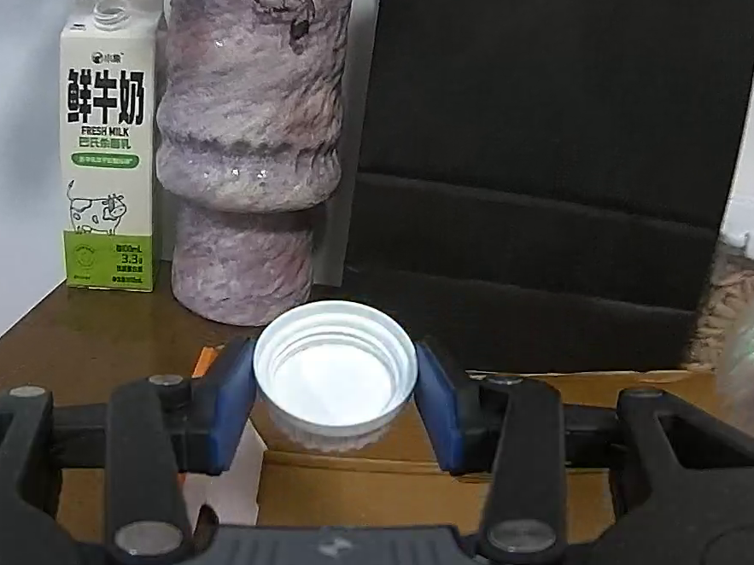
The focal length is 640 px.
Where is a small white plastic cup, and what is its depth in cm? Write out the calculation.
Pixel: (336, 375)
Opposite edges: (335, 300), (335, 450)
Span in pixels = 450 − 300 = 150 px
True span ≈ 3.4 cm
Distance = focal length × true span / span in pixels = 640 × 3.4 / 150 = 14.5 cm
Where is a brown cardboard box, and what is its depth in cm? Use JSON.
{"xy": [400, 496], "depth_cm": 30.3}
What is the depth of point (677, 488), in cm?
6.4
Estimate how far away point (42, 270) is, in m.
0.610
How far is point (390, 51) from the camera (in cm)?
38.9
